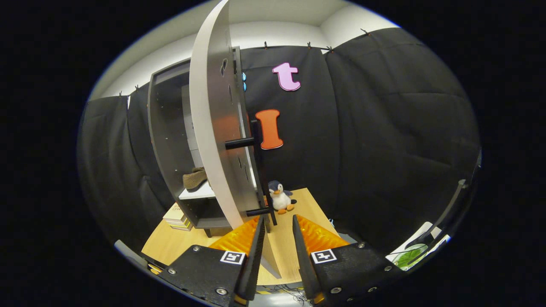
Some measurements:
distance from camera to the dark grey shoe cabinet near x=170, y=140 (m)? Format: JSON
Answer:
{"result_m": 0.487}
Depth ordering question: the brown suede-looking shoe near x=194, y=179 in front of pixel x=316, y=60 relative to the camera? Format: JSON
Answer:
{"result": true}
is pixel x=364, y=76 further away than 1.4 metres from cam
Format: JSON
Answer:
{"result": false}
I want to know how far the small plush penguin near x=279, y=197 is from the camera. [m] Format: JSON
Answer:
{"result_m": 0.728}
